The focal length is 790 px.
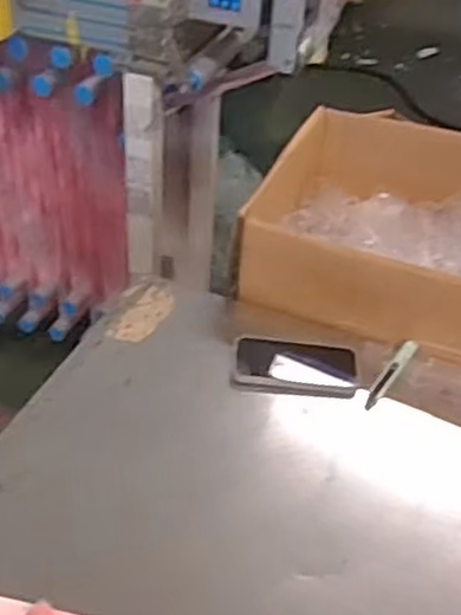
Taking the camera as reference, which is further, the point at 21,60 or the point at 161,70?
the point at 21,60

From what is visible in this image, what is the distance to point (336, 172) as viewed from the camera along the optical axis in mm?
1422

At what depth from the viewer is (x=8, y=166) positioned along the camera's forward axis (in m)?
1.755

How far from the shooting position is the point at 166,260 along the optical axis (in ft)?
6.269

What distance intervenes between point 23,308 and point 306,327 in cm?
110.2

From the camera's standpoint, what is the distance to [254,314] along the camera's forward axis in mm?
1026

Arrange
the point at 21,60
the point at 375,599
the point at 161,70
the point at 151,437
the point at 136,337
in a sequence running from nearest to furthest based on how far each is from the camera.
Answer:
the point at 375,599
the point at 151,437
the point at 136,337
the point at 161,70
the point at 21,60

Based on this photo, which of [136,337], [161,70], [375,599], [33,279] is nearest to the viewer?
[375,599]

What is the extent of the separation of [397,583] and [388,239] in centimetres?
61.0

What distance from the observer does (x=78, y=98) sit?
150.9 centimetres

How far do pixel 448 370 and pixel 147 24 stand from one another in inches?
30.48

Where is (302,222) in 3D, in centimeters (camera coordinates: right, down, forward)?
(11.3, -13.2, 125.0)

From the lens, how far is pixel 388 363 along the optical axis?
95.5 centimetres

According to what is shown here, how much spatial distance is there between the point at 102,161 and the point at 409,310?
86.6 centimetres

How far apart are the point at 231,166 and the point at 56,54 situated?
71.9 centimetres

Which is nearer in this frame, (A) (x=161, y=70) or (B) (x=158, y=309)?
(B) (x=158, y=309)

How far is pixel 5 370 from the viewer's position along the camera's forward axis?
213.2cm

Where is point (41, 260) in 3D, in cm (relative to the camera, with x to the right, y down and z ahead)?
(-44.3, -10.8, 187.1)

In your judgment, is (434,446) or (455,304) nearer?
(434,446)

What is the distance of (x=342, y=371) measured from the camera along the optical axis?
0.945 meters

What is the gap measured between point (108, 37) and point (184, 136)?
388 millimetres

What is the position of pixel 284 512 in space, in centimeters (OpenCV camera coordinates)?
(5.4, 20.7, 78.0)

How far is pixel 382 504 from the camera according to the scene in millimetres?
787
